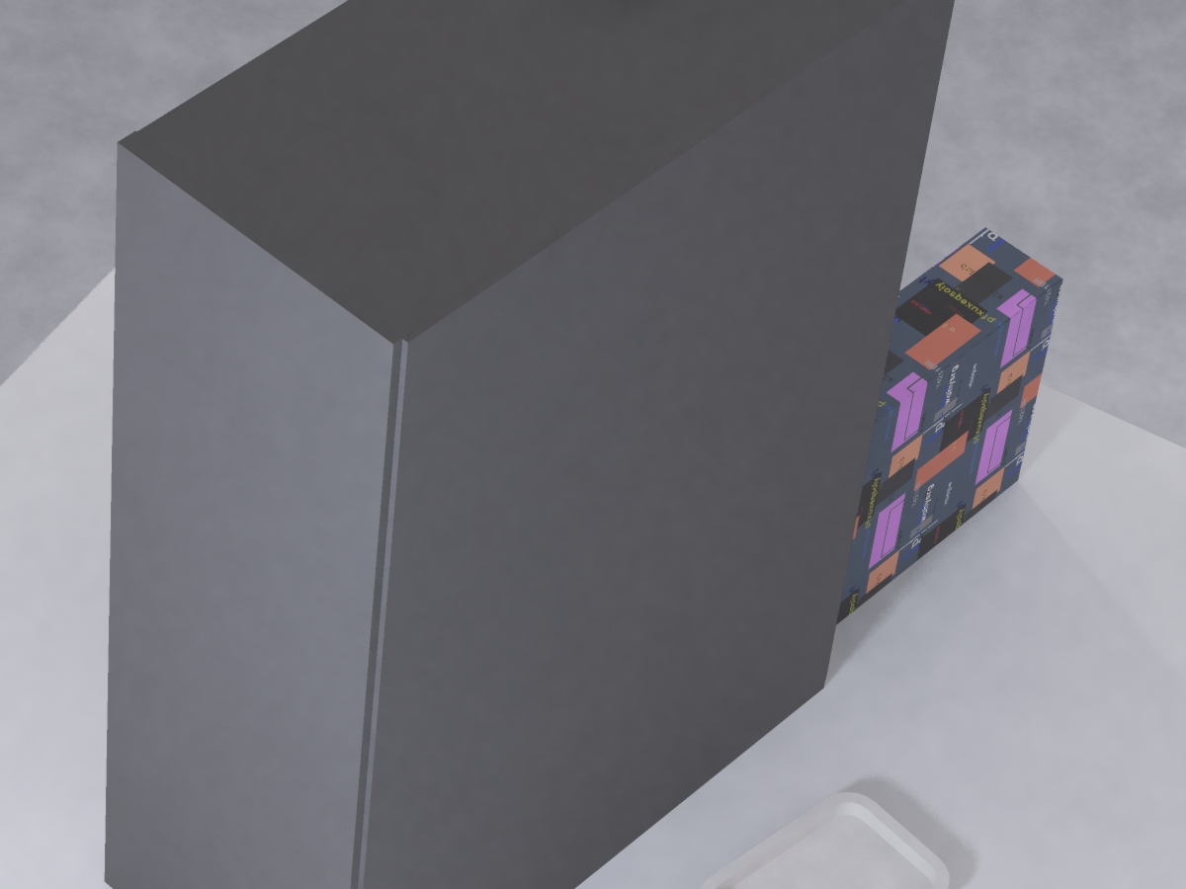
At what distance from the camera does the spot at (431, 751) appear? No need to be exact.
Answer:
about 235 cm
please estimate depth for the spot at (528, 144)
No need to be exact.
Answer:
about 219 cm
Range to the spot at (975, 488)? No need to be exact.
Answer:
about 279 cm
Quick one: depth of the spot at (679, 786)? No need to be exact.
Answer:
about 262 cm
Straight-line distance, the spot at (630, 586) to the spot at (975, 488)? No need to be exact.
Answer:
about 43 cm
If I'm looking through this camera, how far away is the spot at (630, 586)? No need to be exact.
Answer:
about 242 cm
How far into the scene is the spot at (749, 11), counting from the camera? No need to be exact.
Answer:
about 227 cm
